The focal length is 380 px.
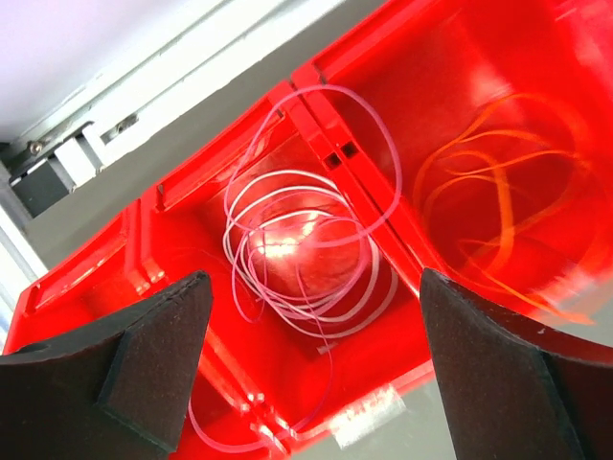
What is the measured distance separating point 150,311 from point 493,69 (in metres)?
0.242

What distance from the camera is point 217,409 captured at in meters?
0.217

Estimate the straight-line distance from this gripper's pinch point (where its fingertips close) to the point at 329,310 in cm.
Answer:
13.3

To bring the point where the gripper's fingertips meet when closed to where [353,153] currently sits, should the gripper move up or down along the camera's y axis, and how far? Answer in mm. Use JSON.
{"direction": "up", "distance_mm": 57}

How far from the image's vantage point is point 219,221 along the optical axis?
27.1cm

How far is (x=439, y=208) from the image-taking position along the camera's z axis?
0.257 m

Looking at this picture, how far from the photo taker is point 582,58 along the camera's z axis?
16.6 centimetres

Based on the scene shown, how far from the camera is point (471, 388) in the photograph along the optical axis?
98 millimetres

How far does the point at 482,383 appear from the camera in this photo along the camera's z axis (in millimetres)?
92

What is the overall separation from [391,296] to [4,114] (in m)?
0.327

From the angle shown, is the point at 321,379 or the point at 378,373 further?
the point at 321,379

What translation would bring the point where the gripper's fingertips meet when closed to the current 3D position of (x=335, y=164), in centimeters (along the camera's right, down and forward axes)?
(1.1, -5.2, 3.5)

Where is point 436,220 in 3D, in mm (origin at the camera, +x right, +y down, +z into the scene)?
(87, -7, 259)

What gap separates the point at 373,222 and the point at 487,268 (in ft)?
0.249

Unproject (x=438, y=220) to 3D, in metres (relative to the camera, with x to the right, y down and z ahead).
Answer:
(0.088, -0.007, 0.259)

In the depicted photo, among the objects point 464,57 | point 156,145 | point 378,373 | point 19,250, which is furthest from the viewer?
point 19,250

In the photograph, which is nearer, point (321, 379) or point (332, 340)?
point (321, 379)

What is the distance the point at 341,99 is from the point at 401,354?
0.527 ft

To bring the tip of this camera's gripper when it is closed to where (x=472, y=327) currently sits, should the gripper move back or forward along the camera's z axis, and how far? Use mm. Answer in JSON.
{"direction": "back", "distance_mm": 53}

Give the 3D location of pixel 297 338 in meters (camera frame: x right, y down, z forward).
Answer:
(-0.011, 0.081, 0.281)

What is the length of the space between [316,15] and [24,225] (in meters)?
0.269

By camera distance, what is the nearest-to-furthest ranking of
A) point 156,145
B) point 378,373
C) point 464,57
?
point 378,373, point 464,57, point 156,145

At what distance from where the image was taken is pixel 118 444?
0.081m

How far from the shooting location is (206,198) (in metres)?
0.259

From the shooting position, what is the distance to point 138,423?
0.089 m

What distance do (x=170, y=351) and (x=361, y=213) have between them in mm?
110
